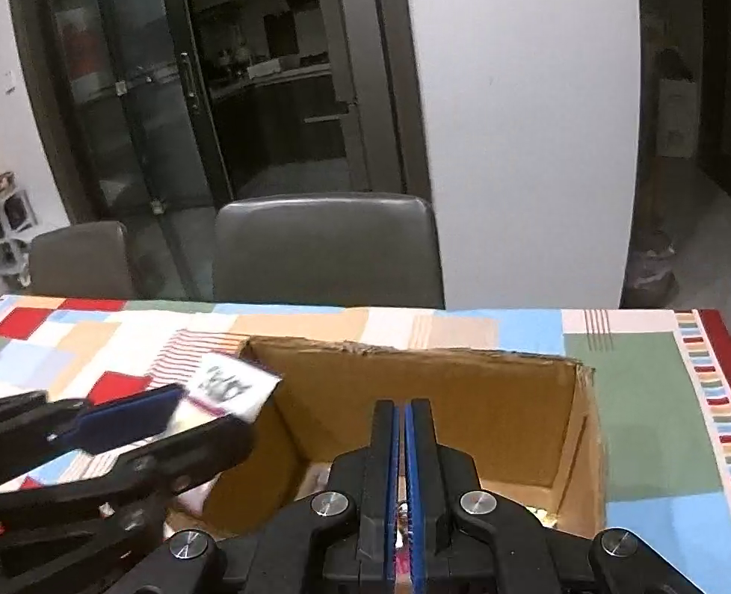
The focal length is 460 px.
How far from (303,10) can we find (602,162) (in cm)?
299.9

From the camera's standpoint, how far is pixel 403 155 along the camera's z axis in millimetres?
1247

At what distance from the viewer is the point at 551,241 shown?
127.3 cm

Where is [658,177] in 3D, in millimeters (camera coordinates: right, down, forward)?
(1849, -761, 2435)

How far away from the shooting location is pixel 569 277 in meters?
1.33

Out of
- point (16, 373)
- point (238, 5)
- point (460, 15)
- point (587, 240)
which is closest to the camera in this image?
point (16, 373)

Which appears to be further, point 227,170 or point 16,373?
point 227,170

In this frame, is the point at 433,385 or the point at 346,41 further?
the point at 346,41

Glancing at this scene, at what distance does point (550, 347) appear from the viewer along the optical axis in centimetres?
47.2

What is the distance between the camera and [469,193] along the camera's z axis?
1.26 m

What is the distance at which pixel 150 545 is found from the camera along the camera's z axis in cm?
8.7

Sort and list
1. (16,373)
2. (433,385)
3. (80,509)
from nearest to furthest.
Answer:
1. (80,509)
2. (433,385)
3. (16,373)

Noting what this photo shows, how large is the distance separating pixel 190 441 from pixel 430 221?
1.654ft

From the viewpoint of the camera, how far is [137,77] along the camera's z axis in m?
1.39

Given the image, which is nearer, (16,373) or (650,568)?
(650,568)

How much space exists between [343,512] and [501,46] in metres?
1.18

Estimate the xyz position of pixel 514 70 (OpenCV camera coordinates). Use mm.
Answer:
(369, -574, 1022)

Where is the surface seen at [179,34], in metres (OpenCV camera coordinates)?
(-0.626, -0.847, 1.243)

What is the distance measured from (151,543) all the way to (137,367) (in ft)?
1.79

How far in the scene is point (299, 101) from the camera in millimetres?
3111

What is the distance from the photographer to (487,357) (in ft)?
0.89

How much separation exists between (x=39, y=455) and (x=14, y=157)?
2.21 meters

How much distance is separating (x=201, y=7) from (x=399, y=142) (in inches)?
112.84
